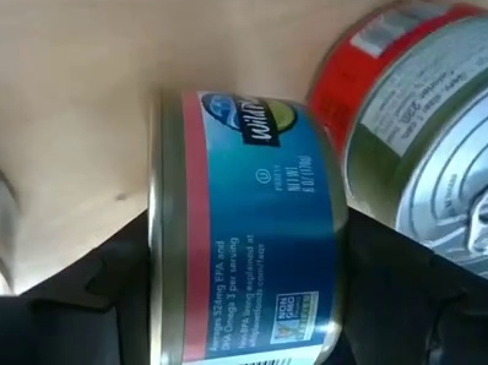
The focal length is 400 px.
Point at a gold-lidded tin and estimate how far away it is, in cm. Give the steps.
Position in the image: (249, 211)
Edge pixels: (151, 227), (342, 229)
Apparent span = sqrt((342 - 151)**2 + (229 - 227)**2) = 191 px
Real span ~ 3.9 cm
Depth = focal length * real span / apparent span = 400 * 3.9 / 191 = 8.2 cm
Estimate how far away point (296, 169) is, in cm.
8.5
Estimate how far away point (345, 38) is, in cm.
15.1
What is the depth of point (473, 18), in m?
0.12
